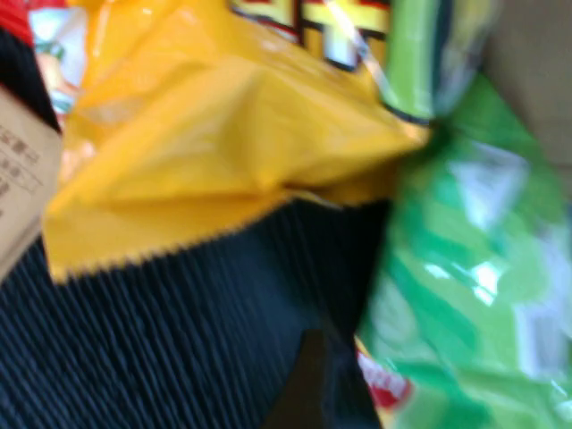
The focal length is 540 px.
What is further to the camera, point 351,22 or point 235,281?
point 235,281

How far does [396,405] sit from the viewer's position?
221 mm

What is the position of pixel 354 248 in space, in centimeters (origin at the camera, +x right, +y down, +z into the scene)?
(3.0, 0.9, 22.9)

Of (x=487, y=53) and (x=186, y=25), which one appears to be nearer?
(x=186, y=25)

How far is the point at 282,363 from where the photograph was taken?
222 mm

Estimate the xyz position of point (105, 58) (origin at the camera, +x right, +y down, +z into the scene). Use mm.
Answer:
(-43, -41, 132)

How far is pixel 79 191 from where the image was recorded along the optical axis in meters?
0.116

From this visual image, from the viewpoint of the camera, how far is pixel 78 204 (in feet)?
0.385

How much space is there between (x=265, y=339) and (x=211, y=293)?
3.1cm

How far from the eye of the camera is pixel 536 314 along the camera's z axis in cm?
16.2

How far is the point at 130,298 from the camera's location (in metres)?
0.190

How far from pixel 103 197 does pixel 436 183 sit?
89 mm

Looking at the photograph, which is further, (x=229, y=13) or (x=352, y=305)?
(x=352, y=305)

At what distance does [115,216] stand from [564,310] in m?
0.134

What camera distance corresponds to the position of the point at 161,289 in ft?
0.638

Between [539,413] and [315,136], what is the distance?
124 millimetres

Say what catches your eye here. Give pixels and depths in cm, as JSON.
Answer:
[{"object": "green bag", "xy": [465, 269], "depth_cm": 15.7}]

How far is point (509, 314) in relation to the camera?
16.1 centimetres
